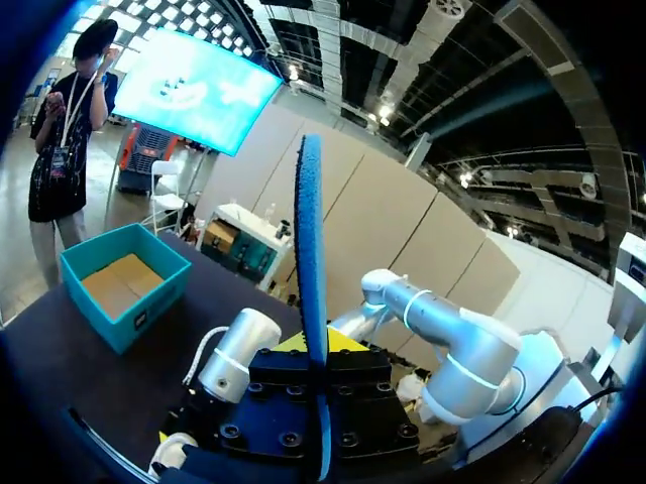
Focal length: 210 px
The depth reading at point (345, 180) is 2.0 metres.
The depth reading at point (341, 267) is 2.2 metres.
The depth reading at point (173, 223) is 2.2 metres.
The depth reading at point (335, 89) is 5.5 metres.
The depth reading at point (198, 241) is 1.8 metres.
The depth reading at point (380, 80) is 4.5 metres.
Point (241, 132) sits 1.2 metres from the camera.
